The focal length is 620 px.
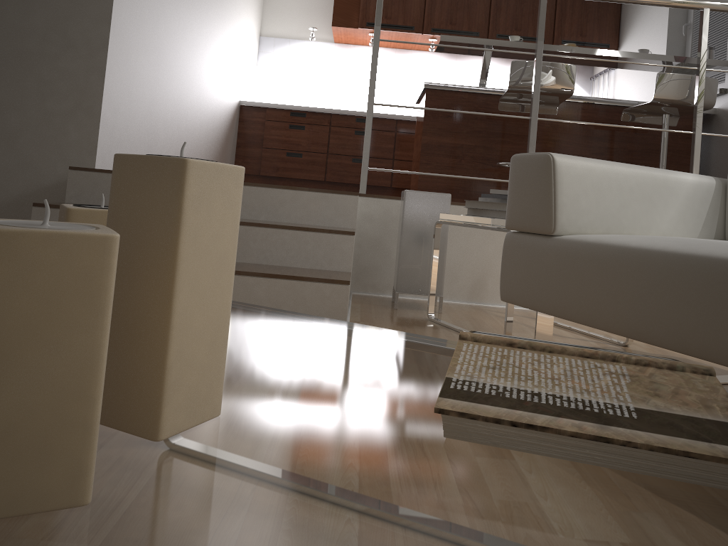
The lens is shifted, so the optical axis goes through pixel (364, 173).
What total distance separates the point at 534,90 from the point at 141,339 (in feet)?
8.77

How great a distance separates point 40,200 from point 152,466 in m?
2.80

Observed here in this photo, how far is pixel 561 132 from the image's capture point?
4.12 meters

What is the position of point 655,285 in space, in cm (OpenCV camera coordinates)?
(56, 22, 120)

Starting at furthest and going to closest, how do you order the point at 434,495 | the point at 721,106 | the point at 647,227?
the point at 721,106 > the point at 647,227 > the point at 434,495

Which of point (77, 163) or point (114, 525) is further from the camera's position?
point (77, 163)

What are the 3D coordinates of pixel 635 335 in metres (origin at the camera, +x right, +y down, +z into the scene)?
(0.54, 0.32, 1.24)

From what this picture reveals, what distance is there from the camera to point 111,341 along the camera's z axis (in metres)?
0.42

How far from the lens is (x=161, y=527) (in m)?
0.30

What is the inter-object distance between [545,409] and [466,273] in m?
2.43

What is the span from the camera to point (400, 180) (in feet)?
19.0

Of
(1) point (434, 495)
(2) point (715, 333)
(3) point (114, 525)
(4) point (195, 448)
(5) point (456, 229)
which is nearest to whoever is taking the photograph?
(3) point (114, 525)

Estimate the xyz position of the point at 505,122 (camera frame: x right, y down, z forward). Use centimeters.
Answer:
(94, -34, 412)

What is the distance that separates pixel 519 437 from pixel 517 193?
123 cm

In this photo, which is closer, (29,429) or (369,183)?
(29,429)

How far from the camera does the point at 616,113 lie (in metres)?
4.13

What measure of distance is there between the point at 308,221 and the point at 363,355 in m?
1.91

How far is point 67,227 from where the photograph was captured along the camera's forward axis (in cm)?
33

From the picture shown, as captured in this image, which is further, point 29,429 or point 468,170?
point 468,170

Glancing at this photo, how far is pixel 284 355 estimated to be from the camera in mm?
637

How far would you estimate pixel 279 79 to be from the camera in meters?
6.47

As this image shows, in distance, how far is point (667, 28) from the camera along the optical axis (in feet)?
16.1

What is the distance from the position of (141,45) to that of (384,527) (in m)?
3.26
